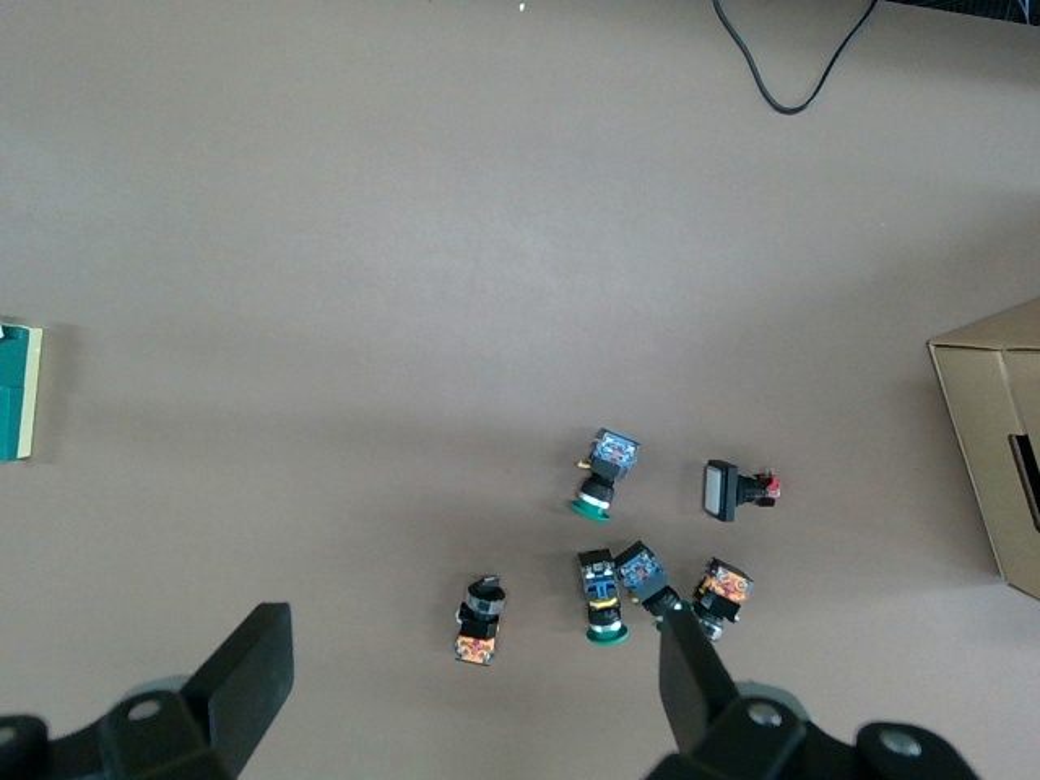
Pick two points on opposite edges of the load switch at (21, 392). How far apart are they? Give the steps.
Actual size ≈ 12.0 cm
Endpoints: (21, 325), (21, 459)
Size in pixels = 459 - 325 = 134 px
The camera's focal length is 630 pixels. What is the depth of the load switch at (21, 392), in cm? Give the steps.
Distance from the camera = focal length · actual size / size in pixels = 630 · 12.0 / 134 = 56.4 cm
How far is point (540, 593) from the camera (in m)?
0.587
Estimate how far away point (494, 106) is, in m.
0.546
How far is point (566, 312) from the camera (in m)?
0.563
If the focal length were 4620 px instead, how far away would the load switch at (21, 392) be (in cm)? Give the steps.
Distance from the camera = focal length · actual size / size in pixels = 4620 · 12.0 / 134 = 413.7 cm
